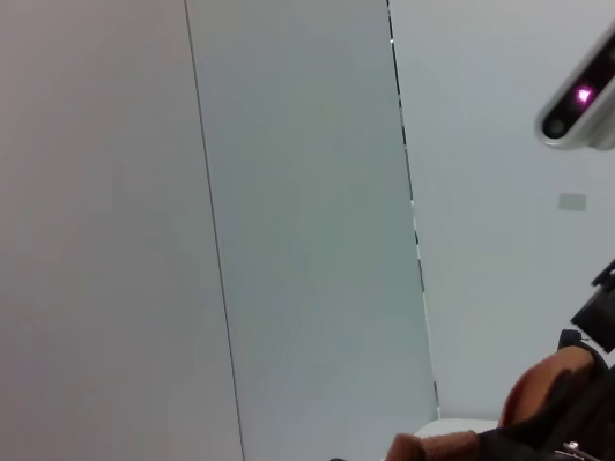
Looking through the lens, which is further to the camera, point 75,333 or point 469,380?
point 469,380

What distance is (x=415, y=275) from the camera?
953mm

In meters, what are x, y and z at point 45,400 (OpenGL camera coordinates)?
(-0.182, -0.118, -0.491)

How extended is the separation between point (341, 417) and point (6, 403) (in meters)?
0.407

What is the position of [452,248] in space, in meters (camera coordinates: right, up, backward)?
(0.193, -0.025, -0.938)

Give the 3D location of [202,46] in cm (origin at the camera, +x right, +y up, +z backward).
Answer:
(-9.6, 16.9, -65.0)

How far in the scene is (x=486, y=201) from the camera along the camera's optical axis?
908 millimetres

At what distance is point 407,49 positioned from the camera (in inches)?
36.83

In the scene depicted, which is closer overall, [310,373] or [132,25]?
[132,25]

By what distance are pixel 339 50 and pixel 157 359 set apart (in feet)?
1.453

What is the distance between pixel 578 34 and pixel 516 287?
12.35 inches

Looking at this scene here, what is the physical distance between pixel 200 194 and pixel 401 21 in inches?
17.58

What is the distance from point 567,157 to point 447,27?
0.733 feet

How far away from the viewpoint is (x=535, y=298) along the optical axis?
890 millimetres

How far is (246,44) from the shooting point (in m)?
0.702

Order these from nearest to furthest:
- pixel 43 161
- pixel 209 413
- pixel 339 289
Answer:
1. pixel 43 161
2. pixel 209 413
3. pixel 339 289

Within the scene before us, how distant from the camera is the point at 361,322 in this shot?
83.3cm

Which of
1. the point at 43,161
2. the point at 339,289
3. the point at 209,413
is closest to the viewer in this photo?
the point at 43,161

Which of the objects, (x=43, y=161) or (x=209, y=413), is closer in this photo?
(x=43, y=161)

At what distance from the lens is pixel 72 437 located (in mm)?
507

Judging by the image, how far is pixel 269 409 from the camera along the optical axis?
2.253 ft

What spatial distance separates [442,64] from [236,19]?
1.085ft

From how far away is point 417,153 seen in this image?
0.946m
